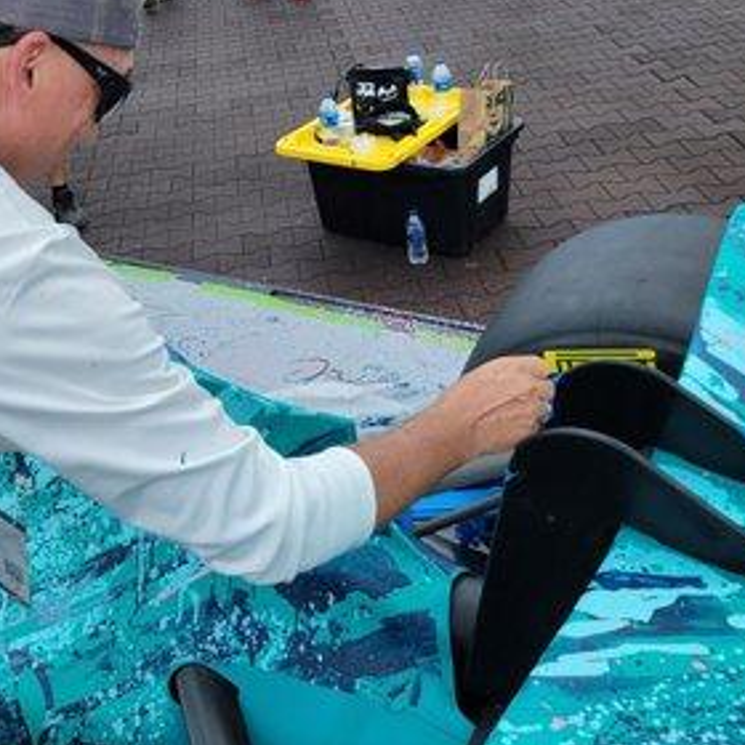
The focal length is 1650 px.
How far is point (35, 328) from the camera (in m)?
1.283
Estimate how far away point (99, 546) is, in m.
1.622
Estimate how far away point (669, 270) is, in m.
1.757
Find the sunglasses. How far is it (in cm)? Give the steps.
Pixel: (99, 78)
Edge pixels: (54, 35), (118, 105)
Apparent size = √((118 - 54)² + (105 - 35)²) = 95 px
Actual size ≈ 8.2 cm
Distance from the camera = focal length · actual size / apparent size = 1650 · 8.2 / 95 = 142.4 cm
